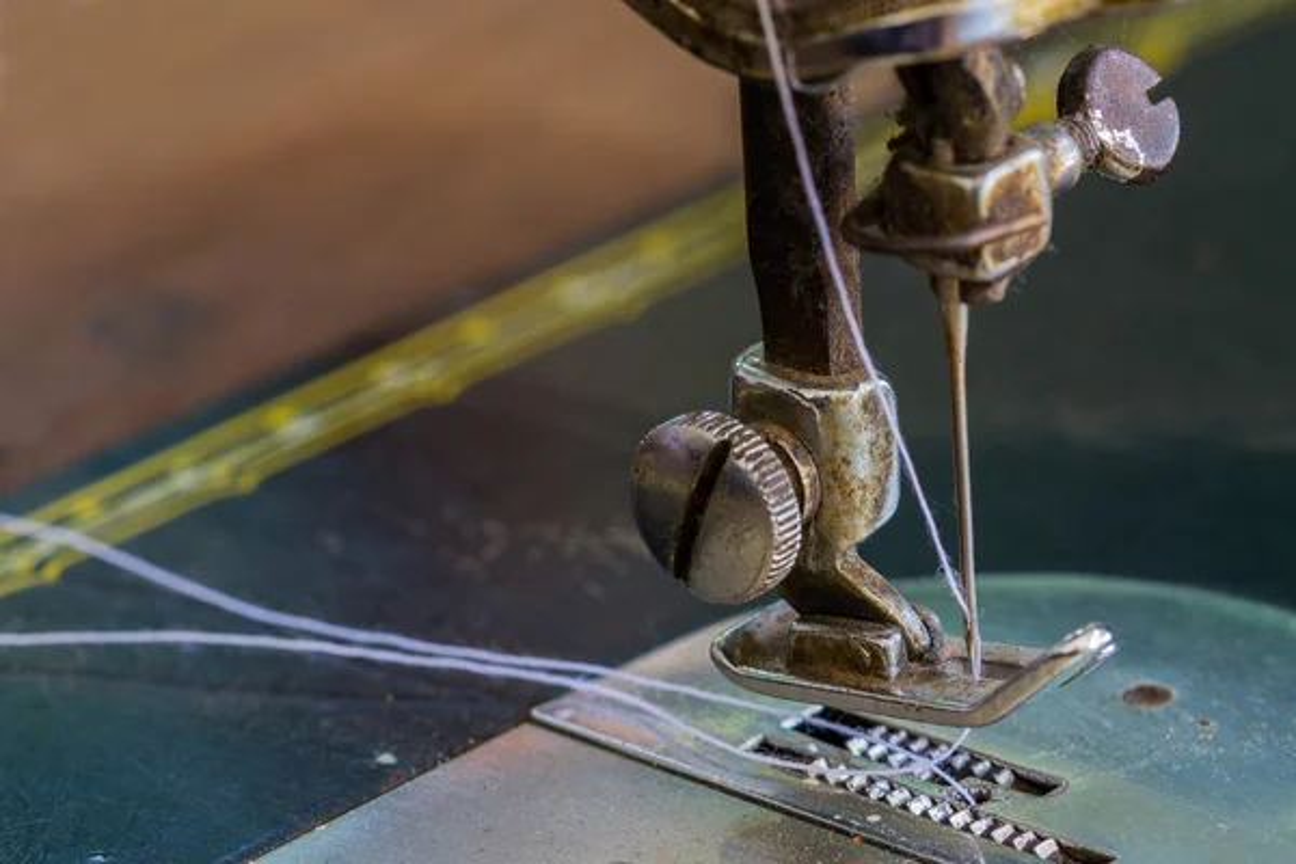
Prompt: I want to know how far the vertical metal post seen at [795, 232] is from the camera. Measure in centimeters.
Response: Roughly 19.1 centimeters.

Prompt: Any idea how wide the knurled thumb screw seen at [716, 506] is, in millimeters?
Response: Roughly 13 millimeters.

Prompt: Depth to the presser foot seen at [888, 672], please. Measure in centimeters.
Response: Roughly 19.7 centimeters.

